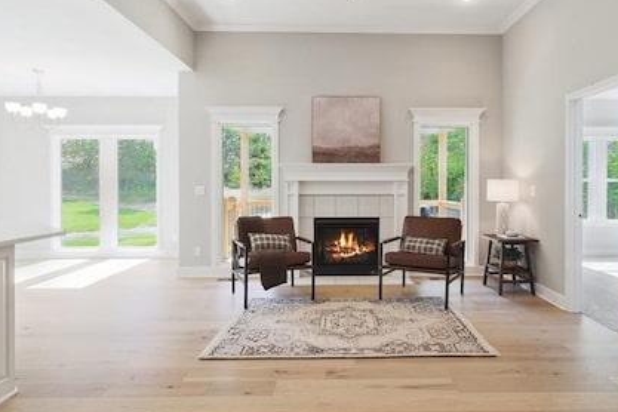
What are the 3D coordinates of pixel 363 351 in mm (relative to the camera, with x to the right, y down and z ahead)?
(409, 1047, 3051)

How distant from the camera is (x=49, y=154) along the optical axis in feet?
24.6

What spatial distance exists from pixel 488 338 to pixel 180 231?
12.9ft

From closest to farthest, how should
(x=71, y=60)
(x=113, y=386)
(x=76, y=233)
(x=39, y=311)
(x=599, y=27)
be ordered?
(x=113, y=386), (x=599, y=27), (x=39, y=311), (x=71, y=60), (x=76, y=233)

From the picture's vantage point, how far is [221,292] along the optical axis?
4.88 metres

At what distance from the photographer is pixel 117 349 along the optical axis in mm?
3301

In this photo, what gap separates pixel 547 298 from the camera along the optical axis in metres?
4.24

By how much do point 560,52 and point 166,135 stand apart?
5.96 metres

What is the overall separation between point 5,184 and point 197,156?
412cm

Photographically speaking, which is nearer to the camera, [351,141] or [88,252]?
[351,141]

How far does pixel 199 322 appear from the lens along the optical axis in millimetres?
3861

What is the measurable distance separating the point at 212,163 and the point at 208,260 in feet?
4.11

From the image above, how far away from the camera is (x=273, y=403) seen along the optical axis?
240cm

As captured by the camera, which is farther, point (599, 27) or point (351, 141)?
point (351, 141)

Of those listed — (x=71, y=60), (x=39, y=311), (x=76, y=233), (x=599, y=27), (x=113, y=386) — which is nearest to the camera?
(x=113, y=386)

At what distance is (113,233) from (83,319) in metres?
3.75

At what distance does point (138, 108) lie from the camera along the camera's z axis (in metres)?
7.34

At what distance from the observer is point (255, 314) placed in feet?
13.1

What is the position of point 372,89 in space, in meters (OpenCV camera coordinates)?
(0.85, -1.53, 5.39)

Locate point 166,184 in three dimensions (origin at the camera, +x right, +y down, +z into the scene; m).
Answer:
(-2.38, -0.38, 7.39)

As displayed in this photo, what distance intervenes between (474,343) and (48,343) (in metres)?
3.26

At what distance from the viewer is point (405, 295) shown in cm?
458
